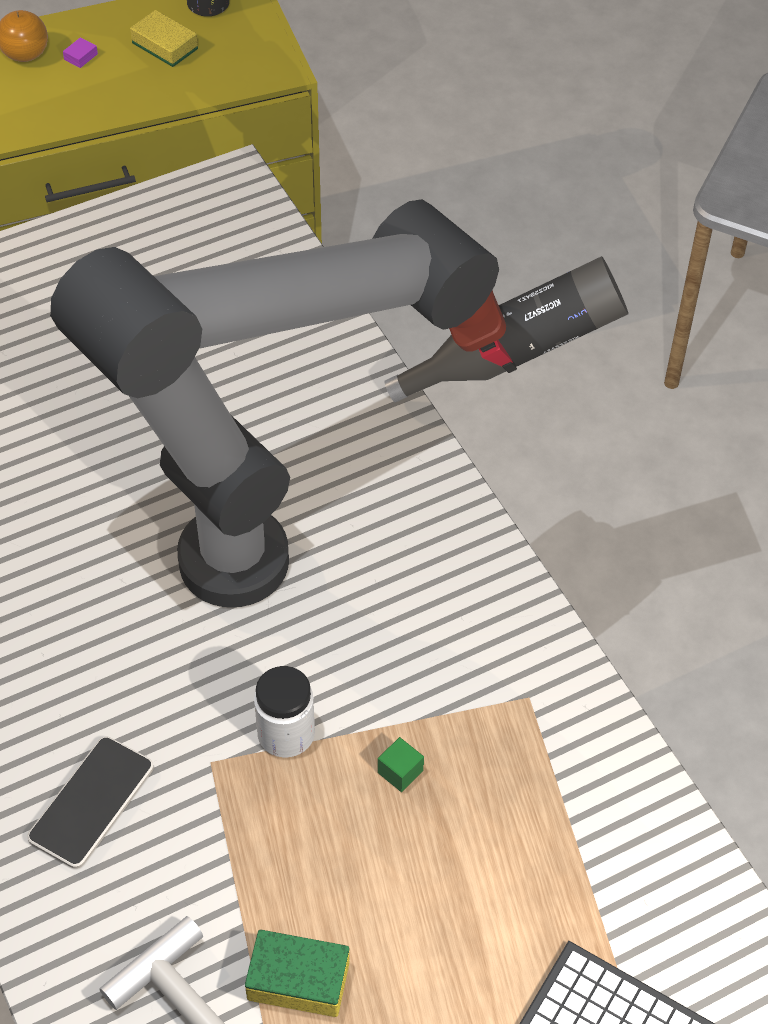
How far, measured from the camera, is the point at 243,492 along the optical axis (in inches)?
74.63

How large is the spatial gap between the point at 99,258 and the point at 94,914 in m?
0.666

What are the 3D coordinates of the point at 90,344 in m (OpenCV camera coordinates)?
(-0.265, -0.151, 1.633)

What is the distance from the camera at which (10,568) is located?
2.081m

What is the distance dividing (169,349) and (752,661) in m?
1.695

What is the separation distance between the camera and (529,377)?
344.0 centimetres

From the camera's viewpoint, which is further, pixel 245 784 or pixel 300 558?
pixel 300 558

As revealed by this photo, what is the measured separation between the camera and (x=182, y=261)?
236.9cm

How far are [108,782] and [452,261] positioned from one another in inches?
25.81

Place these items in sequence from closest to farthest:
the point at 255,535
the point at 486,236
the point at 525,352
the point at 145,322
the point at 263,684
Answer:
the point at 145,322 → the point at 263,684 → the point at 255,535 → the point at 525,352 → the point at 486,236

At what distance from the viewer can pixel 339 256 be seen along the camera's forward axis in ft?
5.925

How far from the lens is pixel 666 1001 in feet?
5.804

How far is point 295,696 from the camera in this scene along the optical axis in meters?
1.871

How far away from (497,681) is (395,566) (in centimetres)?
19.0

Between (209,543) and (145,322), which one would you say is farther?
(209,543)

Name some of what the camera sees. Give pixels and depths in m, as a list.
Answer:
- bottle (526, 328): 2.134 m
- sponge (297, 973): 1.756 m

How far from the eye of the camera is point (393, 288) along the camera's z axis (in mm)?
1846

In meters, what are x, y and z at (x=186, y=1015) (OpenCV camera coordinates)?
(-0.191, 0.488, 1.751)
